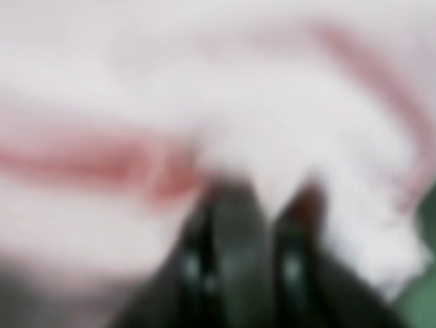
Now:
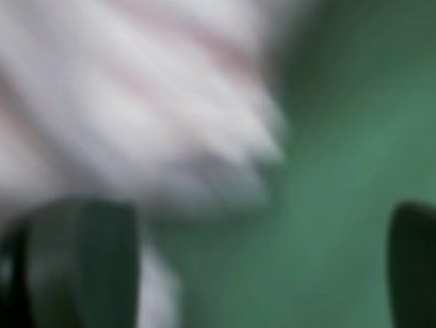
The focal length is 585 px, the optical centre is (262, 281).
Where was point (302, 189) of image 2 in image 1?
[433, 322]
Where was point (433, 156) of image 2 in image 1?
out of view
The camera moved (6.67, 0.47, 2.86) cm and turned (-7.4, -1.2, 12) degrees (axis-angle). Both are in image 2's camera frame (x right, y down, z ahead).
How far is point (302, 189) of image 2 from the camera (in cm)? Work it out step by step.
Same point in image 1: (433, 322)
Lens distortion: small
Corrected for the turn = (433, 322) rotated by (7.4, 1.2, -12) degrees = (444, 209)
Shift in x = 444 − 302 = 142 px
Pixels from centre = 444 − 262 = 182 px
Depth = (focal length × move right − pixels from centre × move ahead) / shift = (585 × 6.67 − 182 × 2.86) / 142 = (3901.95 − 520.52) / 142 = 3381.43 / 142 = 23.8 cm
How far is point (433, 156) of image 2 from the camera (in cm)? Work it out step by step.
Same point in image 1: out of view, so can't triangulate
Depth by eye ≈ 25.8 cm
